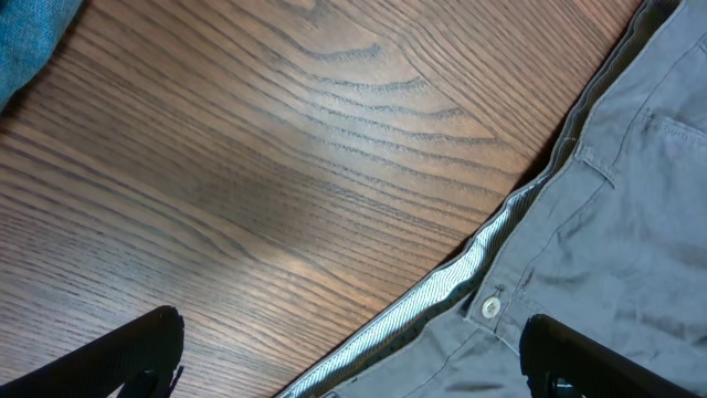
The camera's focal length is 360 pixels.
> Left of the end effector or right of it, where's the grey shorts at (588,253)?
right
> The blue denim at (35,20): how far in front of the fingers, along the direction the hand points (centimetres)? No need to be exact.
8 centimetres
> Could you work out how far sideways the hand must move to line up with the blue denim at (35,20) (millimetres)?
left 116 millimetres
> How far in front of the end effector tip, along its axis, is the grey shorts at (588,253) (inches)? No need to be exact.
6 inches
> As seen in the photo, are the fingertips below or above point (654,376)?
above
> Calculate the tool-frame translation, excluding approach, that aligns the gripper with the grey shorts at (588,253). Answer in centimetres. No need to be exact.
right 18 centimetres / down 8 centimetres
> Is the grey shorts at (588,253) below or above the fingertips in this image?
above
